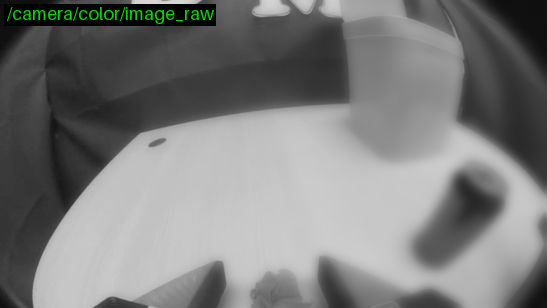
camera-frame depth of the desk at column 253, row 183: 0.316 meters.
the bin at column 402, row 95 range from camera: 0.271 meters.
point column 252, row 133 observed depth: 0.520 meters.
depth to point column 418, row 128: 0.296 meters.
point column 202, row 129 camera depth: 0.606 meters.
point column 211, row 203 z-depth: 0.278 meters.
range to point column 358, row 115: 0.415 meters.
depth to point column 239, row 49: 0.605 meters.
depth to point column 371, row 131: 0.371 meters.
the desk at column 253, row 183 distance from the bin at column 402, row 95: 0.300 meters.
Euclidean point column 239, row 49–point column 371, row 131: 0.528 meters.
